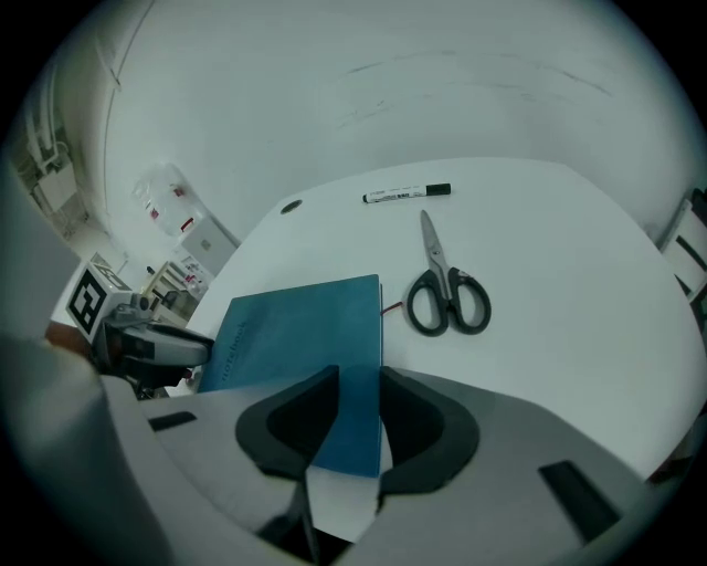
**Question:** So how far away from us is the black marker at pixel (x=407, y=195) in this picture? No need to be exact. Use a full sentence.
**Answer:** The distance from the camera to the black marker at pixel (x=407, y=195) comes out to 256 millimeters.

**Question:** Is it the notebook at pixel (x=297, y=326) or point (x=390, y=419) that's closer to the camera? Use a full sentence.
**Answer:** Of the notebook at pixel (x=297, y=326) and point (x=390, y=419), the camera is closer to point (x=390, y=419).

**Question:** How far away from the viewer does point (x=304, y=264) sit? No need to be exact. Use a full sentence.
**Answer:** The camera is separated from point (x=304, y=264) by 228 millimeters.

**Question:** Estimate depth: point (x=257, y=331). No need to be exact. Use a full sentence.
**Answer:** Looking through the camera, point (x=257, y=331) is about 154 millimeters away.

